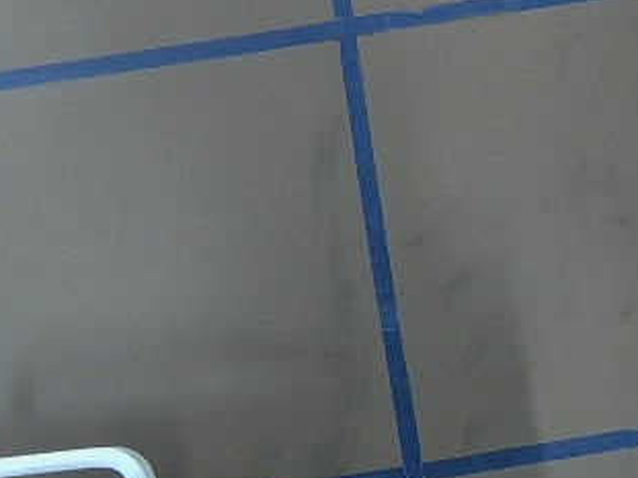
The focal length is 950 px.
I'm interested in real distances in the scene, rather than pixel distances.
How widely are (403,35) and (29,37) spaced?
19.9 cm

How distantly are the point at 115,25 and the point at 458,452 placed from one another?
0.292 metres

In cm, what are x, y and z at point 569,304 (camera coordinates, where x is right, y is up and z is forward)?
(13.3, -3.5, 49.4)

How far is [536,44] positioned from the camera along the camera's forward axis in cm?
50.1

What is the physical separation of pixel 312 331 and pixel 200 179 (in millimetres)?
101

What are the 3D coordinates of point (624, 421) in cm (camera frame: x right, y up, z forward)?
(16.2, -9.8, 48.9)

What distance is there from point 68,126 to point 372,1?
175mm

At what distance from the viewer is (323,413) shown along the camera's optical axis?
50.7 cm

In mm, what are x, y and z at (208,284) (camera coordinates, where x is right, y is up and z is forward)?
(-58, -24, 517)

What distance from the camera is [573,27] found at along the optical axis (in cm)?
49.9

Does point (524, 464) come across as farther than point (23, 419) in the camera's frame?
No

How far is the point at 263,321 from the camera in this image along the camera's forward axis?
51.3 centimetres

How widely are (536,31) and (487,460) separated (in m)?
0.231

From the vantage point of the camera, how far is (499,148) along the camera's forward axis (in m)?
0.501

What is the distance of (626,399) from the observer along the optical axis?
489 millimetres

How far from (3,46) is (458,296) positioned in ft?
0.909

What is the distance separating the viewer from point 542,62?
1.640 feet

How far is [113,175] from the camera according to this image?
524 mm

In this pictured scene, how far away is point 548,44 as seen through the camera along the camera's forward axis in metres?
0.500
